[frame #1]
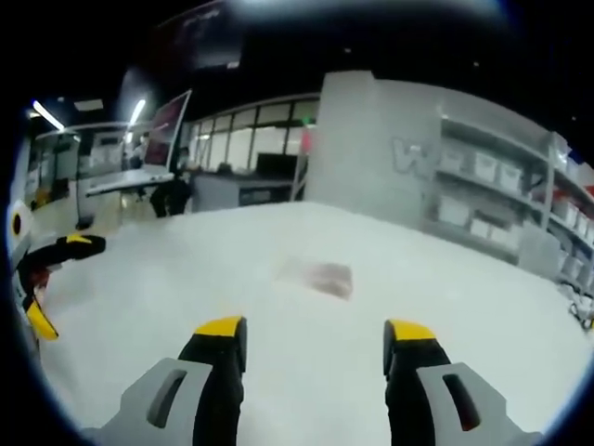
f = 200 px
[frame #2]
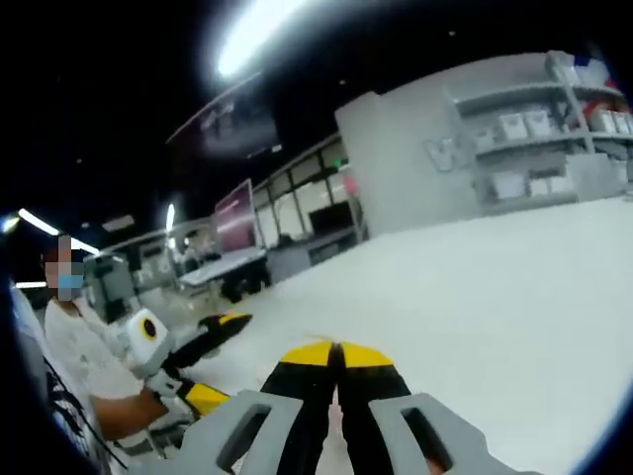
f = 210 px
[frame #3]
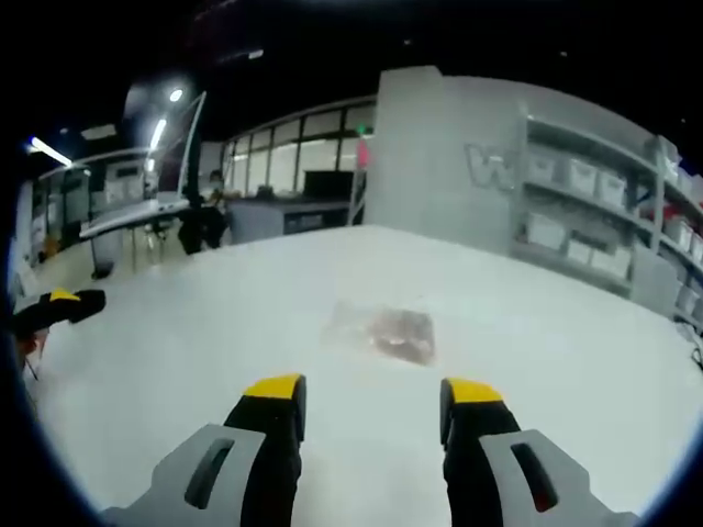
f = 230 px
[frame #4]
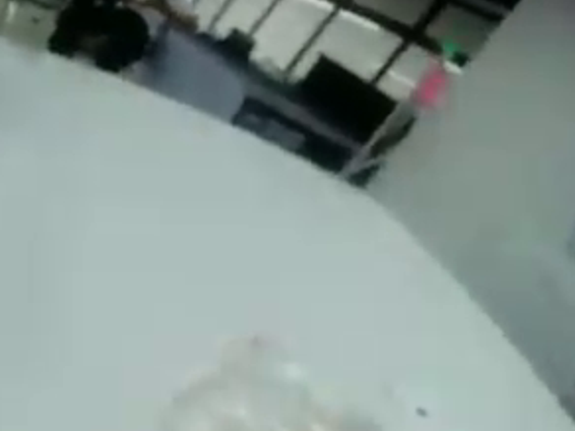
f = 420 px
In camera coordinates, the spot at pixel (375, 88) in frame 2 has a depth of 238cm.
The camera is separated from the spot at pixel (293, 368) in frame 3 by 20cm.
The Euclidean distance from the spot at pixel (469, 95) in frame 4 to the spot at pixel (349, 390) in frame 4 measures 271cm.
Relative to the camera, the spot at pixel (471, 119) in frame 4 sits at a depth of 250cm.
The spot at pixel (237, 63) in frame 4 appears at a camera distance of 223cm.
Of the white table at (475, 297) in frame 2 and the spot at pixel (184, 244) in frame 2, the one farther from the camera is the spot at pixel (184, 244) in frame 2.
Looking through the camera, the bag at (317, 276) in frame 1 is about 35cm away.
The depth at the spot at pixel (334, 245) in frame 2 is 270cm.
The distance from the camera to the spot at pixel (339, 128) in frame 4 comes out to 265cm.
